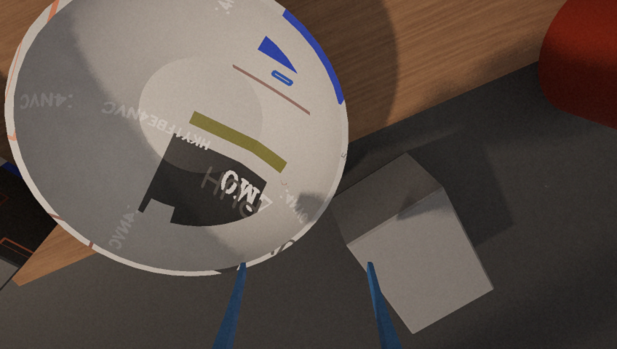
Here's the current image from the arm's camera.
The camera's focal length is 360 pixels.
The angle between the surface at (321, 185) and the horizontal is 74°.
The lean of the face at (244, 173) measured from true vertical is 56°.
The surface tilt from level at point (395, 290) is 0°.
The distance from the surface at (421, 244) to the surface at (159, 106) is 16 cm.
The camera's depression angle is 63°.
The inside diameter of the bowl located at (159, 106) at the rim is 13 cm.
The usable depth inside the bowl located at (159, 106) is 4 cm.
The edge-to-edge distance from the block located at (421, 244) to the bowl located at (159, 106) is 2 cm.
